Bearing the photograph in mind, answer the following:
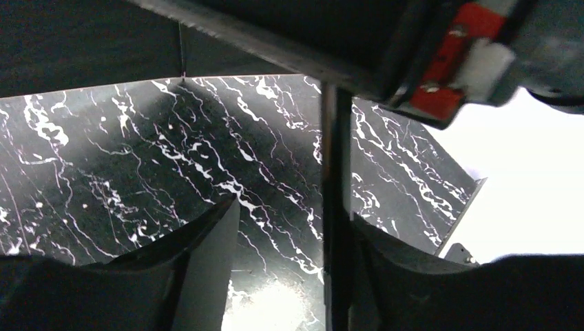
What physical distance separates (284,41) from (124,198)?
0.400 meters

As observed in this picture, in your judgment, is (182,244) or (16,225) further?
(16,225)

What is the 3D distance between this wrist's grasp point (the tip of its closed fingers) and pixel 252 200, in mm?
307

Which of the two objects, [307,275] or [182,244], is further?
[307,275]

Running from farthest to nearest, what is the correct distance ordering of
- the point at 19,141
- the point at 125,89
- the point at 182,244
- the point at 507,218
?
the point at 507,218 → the point at 125,89 → the point at 19,141 → the point at 182,244

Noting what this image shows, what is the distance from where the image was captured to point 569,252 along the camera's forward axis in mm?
613

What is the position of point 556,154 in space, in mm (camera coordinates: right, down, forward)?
(473, -24, 516)

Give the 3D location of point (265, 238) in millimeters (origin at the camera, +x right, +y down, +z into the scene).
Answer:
(-31, 102, 438)

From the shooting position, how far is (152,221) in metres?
0.397

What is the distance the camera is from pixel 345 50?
2.53 inches

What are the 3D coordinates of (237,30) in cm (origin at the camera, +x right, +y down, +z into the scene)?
(-1.1, -3.1, 6.7)

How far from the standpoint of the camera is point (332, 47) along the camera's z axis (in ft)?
0.212

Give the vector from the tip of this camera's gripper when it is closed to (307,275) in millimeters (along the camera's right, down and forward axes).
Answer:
(33, 140, 290)

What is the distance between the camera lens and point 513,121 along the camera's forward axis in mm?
528

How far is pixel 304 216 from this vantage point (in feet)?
1.538

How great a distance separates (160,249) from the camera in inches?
3.24

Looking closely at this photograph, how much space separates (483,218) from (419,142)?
0.198 meters

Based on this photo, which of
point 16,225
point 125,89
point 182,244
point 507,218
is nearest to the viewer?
point 182,244

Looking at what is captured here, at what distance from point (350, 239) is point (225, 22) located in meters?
0.071

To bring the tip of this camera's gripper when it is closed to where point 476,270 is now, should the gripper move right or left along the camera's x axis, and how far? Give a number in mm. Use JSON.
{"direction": "right", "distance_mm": 23}

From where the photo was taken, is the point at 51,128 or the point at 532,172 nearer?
the point at 51,128

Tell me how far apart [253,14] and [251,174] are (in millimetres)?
404

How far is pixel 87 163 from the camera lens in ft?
1.297

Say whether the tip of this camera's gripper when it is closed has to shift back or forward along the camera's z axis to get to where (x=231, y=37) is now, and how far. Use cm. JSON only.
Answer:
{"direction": "back", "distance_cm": 8.0}

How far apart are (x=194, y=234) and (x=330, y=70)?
0.066 meters

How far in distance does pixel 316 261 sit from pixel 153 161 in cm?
28.1

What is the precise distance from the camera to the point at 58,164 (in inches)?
15.10
